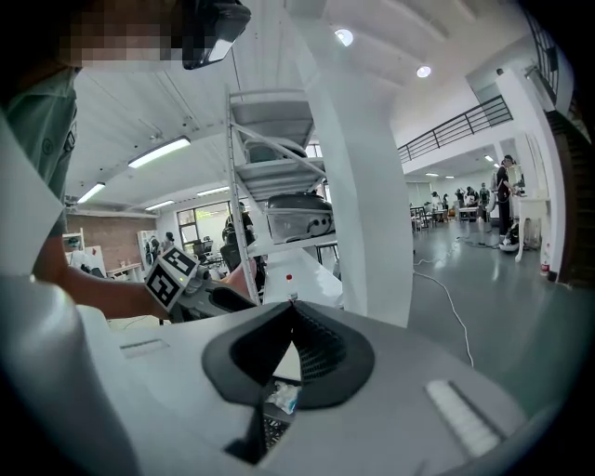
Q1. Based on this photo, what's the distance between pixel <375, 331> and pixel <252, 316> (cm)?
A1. Approximately 7.1 centimeters

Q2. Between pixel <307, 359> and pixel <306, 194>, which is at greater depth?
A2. Pixel <306, 194>

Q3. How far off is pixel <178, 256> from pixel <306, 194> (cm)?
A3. Approximately 59.4 centimeters

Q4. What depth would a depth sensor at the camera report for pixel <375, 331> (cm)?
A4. Approximately 6.1 centimeters

